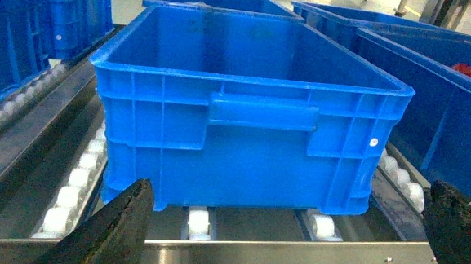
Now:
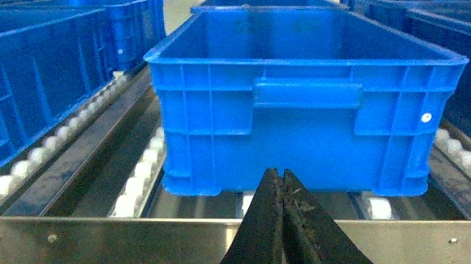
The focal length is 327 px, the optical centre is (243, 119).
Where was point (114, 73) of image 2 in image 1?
[50, 61]
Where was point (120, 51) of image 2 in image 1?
[58, 37]
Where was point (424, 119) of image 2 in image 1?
[371, 143]
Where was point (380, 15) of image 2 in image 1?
[332, 29]
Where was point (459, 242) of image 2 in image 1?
[394, 261]
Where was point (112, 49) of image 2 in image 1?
[49, 34]
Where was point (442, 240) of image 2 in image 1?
[379, 260]
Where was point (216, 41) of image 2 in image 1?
[168, 39]
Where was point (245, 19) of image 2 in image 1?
[200, 19]
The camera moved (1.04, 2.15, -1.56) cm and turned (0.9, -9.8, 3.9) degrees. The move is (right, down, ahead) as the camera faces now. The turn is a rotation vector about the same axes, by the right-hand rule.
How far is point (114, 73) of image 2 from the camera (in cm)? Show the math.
Match in image 1: (50, 61)
Lens distortion: small
Corrected for the turn = (50, 61) rotated by (-0.9, 9.8, -3.9) degrees = (116, 81)
Parallax in y = 81 − 73 = 8 px, too small to triangulate
Depth ≈ 79.1 cm
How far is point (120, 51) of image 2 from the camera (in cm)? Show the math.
Match in image 1: (58, 37)
Lens distortion: small
Corrected for the turn = (58, 37) rotated by (-0.9, 9.8, -3.9) degrees = (122, 58)
Parallax in y = 58 − 51 = 7 px, too small to triangulate
Depth ≈ 79.1 cm
